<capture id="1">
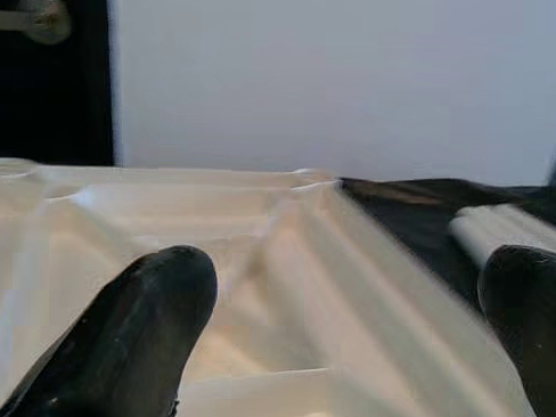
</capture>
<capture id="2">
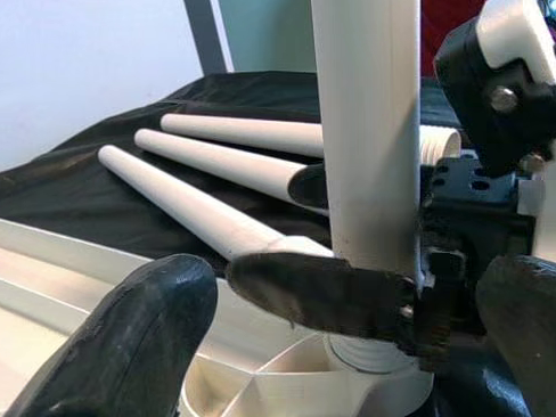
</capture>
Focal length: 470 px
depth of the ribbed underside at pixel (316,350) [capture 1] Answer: Maybe 298 millimeters.
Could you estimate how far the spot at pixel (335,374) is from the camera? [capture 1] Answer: About 276 millimeters from the camera.
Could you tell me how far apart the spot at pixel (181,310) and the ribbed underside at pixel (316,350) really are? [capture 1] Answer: approx 230 millimeters
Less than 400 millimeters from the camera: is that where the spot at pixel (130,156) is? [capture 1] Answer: no
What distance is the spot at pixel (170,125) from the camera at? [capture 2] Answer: I'd estimate 600 millimeters.
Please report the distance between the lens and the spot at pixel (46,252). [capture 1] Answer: Approximately 374 millimeters.
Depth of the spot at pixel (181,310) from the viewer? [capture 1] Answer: Roughly 86 millimeters.
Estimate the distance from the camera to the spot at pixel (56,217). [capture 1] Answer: 402 millimeters or so.
